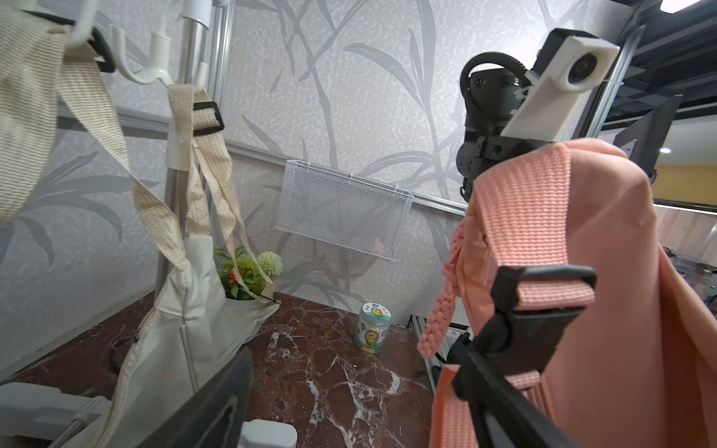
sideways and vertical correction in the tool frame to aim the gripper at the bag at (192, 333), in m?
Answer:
left 0.167 m; down 0.121 m
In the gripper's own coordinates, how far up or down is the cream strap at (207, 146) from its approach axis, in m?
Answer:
up 0.034 m
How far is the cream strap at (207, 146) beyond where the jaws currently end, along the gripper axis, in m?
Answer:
0.216 m
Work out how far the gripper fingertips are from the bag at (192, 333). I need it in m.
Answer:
0.237 m
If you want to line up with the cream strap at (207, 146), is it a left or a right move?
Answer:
left
